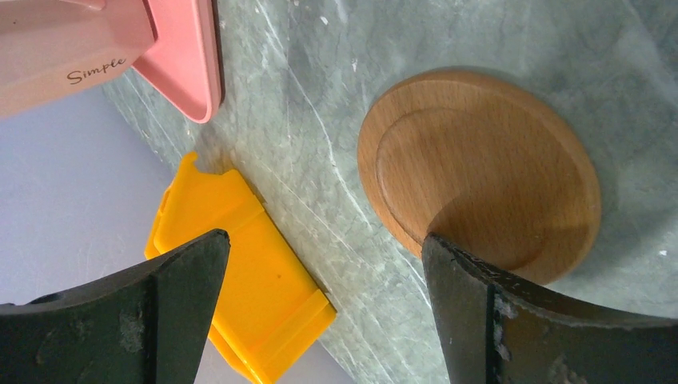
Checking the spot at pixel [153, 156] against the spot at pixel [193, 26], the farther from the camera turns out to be the spot at pixel [153, 156].
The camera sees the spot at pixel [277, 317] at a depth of 25.5cm.
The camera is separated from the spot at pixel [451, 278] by 11.0cm.
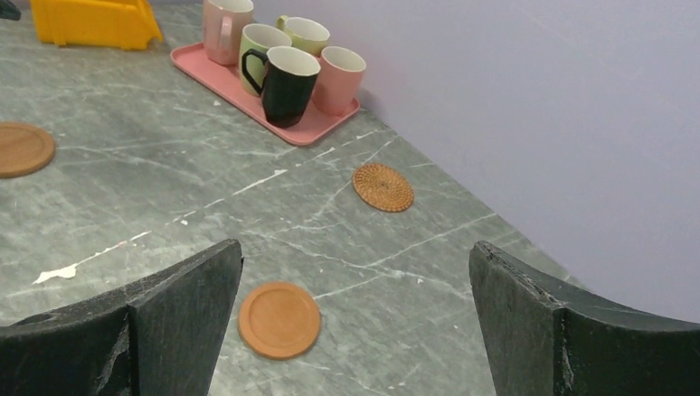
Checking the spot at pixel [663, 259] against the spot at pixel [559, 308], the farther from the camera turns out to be the spot at pixel [663, 259].
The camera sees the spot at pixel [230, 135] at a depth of 62.3cm.
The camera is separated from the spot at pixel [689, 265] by 54.3cm.
